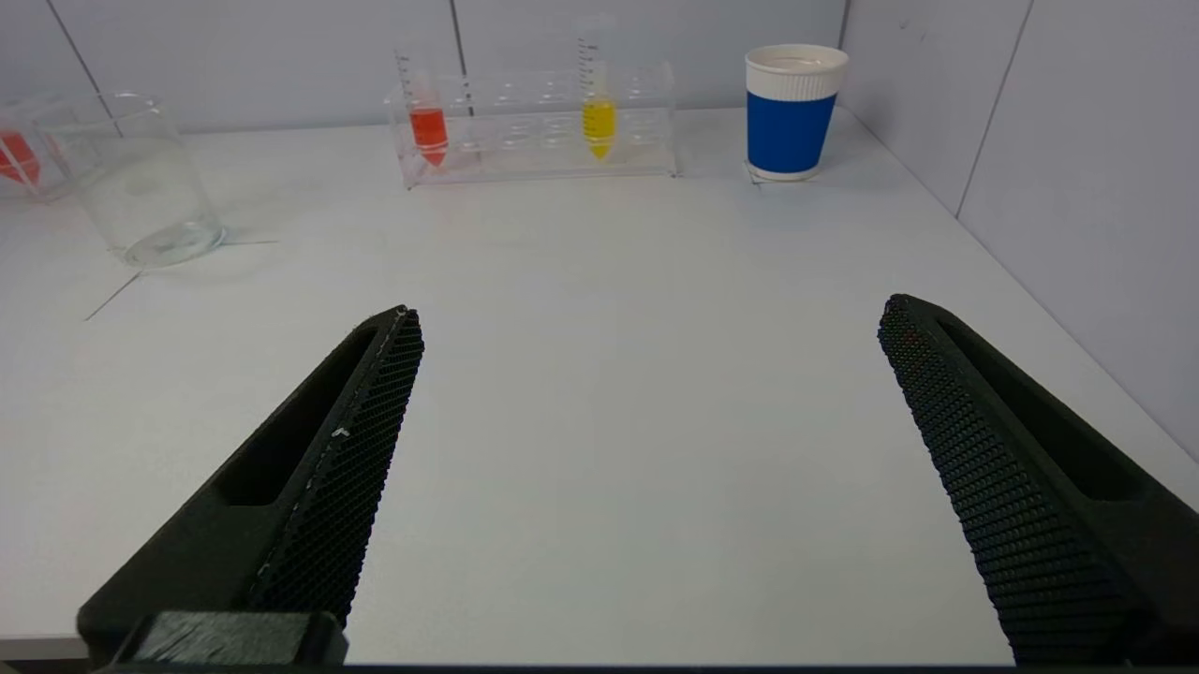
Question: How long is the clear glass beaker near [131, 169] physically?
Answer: 144 millimetres.

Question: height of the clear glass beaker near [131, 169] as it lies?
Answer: 102 millimetres.

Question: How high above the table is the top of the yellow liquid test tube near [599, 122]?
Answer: 58 millimetres.

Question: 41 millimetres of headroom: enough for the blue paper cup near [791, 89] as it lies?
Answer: No.

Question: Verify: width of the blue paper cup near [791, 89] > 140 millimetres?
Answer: No.

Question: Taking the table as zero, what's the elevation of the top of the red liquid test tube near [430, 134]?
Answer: 58 millimetres.

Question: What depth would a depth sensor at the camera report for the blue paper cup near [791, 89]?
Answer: 447 millimetres.

